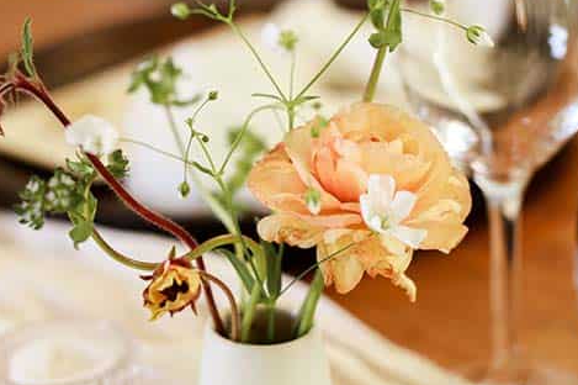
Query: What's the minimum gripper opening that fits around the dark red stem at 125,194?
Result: 4 millimetres
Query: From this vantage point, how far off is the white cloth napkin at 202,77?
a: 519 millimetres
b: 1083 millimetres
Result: b
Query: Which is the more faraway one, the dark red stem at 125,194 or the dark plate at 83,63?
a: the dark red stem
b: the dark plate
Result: b
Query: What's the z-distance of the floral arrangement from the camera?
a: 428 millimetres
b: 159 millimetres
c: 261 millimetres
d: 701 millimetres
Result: d
